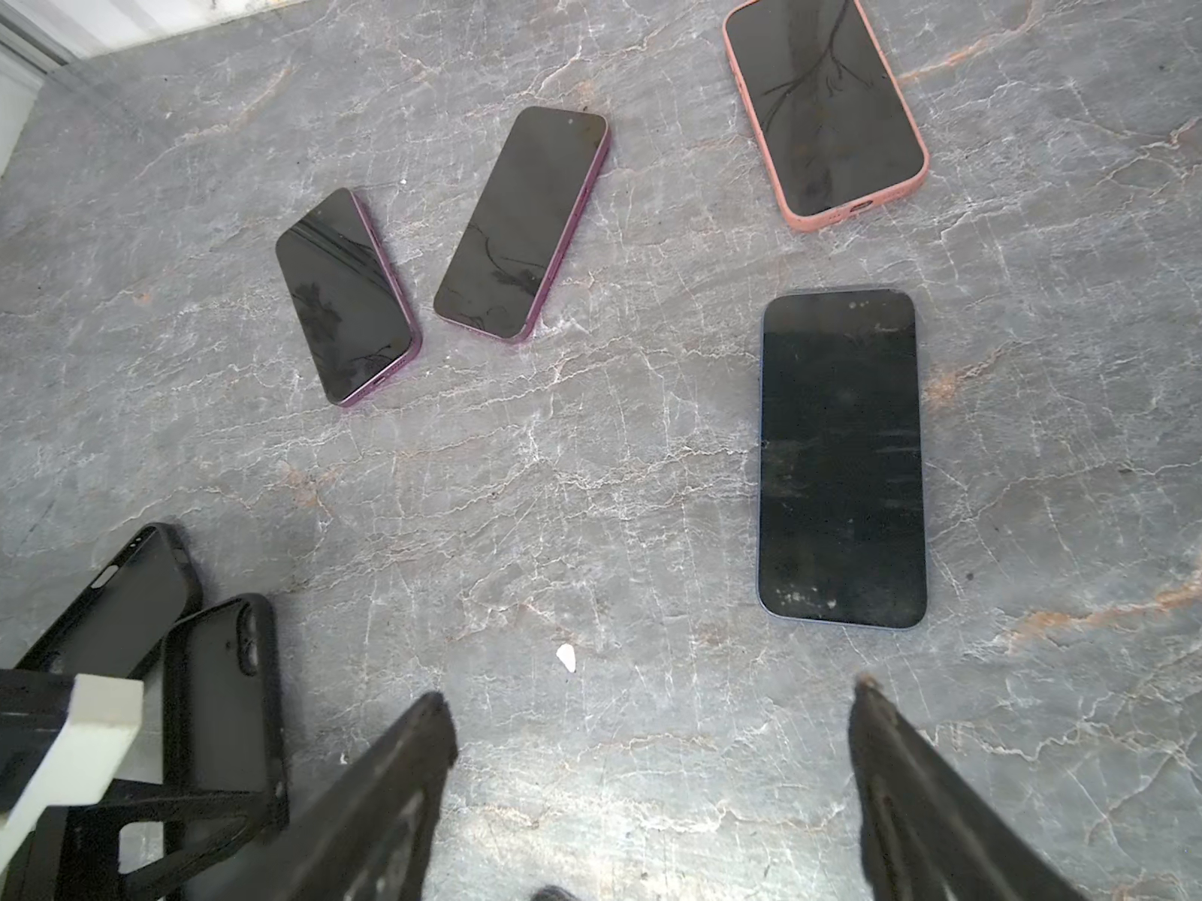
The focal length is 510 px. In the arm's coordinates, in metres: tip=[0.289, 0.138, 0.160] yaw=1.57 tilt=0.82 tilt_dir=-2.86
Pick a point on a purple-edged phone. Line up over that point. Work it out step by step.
Purple-edged phone: pixel (348, 298)
Going straight down, the gripper lands at: (736, 652)
Offset right in the picture ≈ -0.240 m
Offset up in the picture ≈ 0.203 m
Picture right, in the arm's axes = (cos(yaw), sin(yaw)) = (cos(1.57), sin(1.57)) = (0.001, 1.000)
Picture up, in the arm's axes = (-sin(yaw), cos(yaw)) = (-1.000, 0.001)
Move = offset right · picture right + offset up · picture up = -0.240 · (0.001, 1.000) + 0.203 · (-1.000, 0.001) = (-0.203, -0.240) m
Target = tip + move = (0.289, 0.138) + (-0.203, -0.240) = (0.086, -0.102) m
Distance to move = √((-0.203)² + (-0.240)²) = 0.314 m
Lined up to begin with (within 0.02 m)? 0.314 ≥ 0.02, so no
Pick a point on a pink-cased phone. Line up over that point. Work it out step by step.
Pink-cased phone: pixel (804, 223)
Going straight down, the gripper lands at: (736, 652)
Offset right in the picture ≈ 0.049 m
Offset up in the picture ≈ 0.199 m
Picture right, in the arm's axes = (cos(yaw), sin(yaw)) = (cos(1.57), sin(1.57)) = (0.001, 1.000)
Picture up, in the arm's axes = (-sin(yaw), cos(yaw)) = (-1.000, 0.001)
Move = offset right · picture right + offset up · picture up = 0.049 · (0.001, 1.000) + 0.199 · (-1.000, 0.001) = (-0.199, 0.049) m
Target = tip + move = (0.289, 0.138) + (-0.199, 0.049) = (0.090, 0.187) m
Distance to move = √((-0.199)² + 0.049²) = 0.205 m
Lined up to begin with (within 0.02 m)? 0.205 ≥ 0.02, so no
